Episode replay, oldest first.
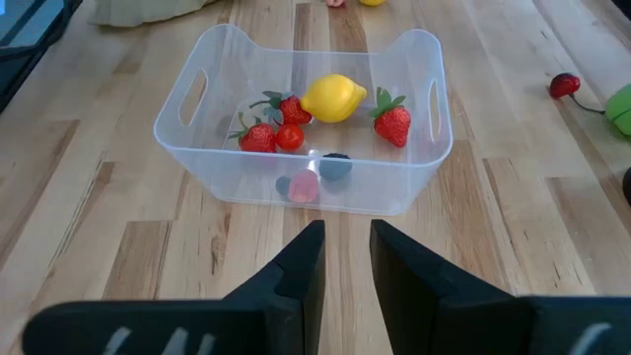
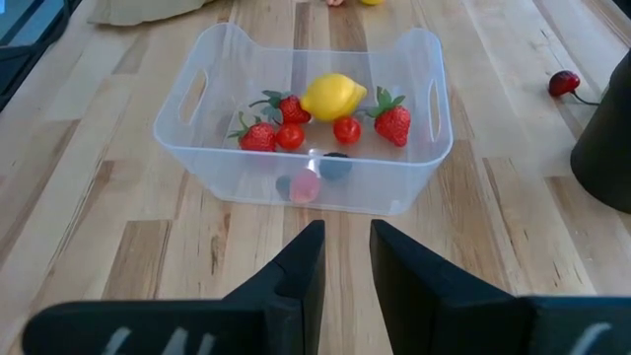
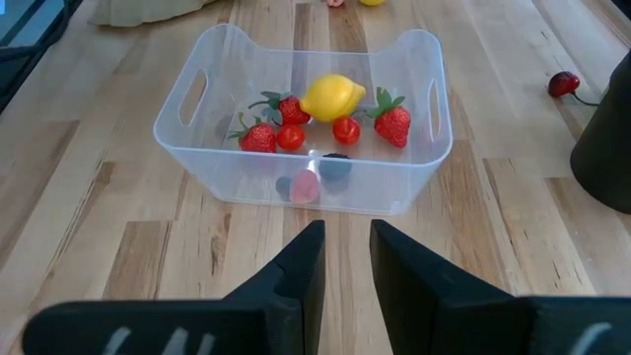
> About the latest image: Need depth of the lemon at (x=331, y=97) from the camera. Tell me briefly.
28 centimeters, roughly.
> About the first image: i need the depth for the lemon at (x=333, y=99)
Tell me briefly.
The depth is 28 centimeters.
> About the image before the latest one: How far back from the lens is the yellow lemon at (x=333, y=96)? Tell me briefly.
I'd estimate 28 centimeters.
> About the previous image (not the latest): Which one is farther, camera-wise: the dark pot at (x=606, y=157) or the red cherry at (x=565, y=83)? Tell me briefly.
The red cherry, by depth.
